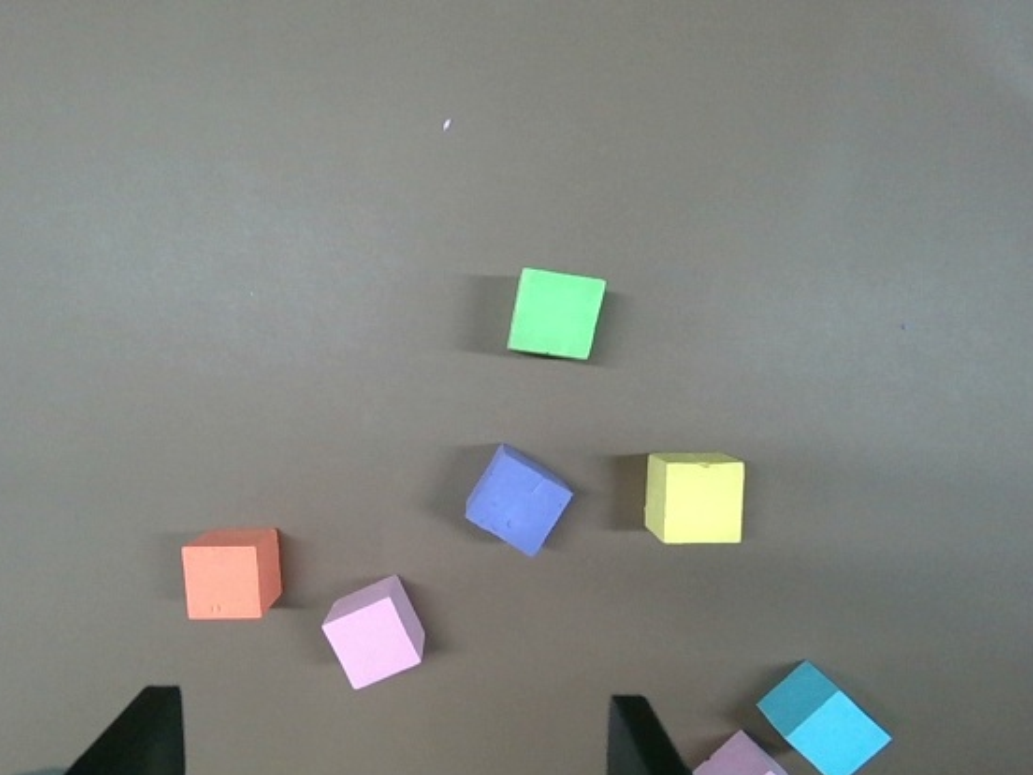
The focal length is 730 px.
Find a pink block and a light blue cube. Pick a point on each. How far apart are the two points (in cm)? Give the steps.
Pink block: pixel (371, 626), depth ≈ 57.1 cm
Light blue cube: pixel (820, 721), depth ≈ 57.4 cm
Gap across the image ≈ 36.6 cm
Depth gap = 57.4 − 57.1 = 0.3 cm
Straight-line distance = √(gap across the image² + depth gap²) = √(36.6² + 0.3²) = 36.6 cm
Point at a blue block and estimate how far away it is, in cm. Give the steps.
Location: (517, 504)
Edges: (481, 479), (554, 522)
Apparent size = √((554 − 481)² + (522 − 479)²) = 85 px
Actual size ≈ 6.5 cm
Depth = focal length × actual size / apparent size = 730 × 6.5 / 85 = 55.8 cm
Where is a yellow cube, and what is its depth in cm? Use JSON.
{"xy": [695, 487], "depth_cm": 54.9}
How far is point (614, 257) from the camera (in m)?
0.584
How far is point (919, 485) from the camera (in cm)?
60.2
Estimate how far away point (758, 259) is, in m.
0.580
